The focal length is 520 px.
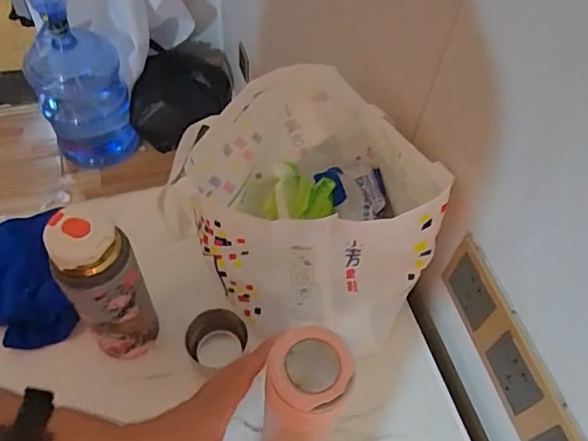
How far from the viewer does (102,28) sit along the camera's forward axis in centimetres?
166.0

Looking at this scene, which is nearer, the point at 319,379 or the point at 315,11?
the point at 319,379

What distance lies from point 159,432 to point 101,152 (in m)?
1.567

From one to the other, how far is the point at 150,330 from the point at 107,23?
135.2 cm

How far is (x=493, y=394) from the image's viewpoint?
1.906ft

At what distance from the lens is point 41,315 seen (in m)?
0.598

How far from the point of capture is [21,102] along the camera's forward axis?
6.254 ft

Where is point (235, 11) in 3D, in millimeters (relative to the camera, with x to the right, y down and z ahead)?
(-198, -711, 1772)

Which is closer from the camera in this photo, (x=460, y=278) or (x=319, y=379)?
(x=319, y=379)

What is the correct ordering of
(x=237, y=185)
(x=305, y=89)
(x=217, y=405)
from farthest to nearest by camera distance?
(x=305, y=89) → (x=237, y=185) → (x=217, y=405)

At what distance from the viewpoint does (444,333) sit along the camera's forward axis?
0.612 meters

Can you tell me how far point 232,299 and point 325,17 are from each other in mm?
1385

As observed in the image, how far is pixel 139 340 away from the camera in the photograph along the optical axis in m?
0.574

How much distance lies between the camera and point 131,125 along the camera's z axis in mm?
1763

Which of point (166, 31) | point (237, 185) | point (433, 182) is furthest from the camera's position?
point (166, 31)

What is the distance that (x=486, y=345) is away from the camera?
20.41 inches

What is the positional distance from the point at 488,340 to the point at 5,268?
0.552 meters

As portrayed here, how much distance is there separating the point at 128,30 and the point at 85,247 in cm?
140.7

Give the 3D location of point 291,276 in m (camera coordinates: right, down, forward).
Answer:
(-0.002, 0.061, 0.575)

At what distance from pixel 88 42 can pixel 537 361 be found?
1.540m

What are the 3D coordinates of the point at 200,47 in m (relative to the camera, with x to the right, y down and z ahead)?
(-0.342, -0.635, 1.924)

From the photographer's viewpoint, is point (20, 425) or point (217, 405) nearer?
point (20, 425)

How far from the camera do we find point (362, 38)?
5.874ft
